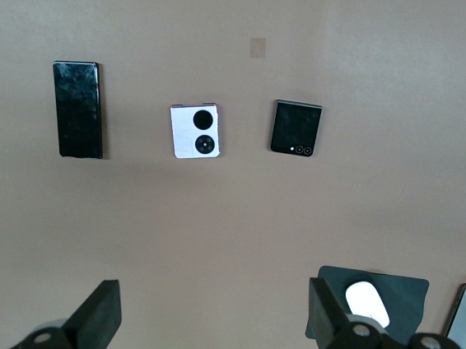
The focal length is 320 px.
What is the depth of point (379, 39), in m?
0.484
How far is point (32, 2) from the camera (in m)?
0.491
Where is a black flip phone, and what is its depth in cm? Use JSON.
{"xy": [77, 88], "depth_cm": 51.2}
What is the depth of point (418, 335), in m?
0.098
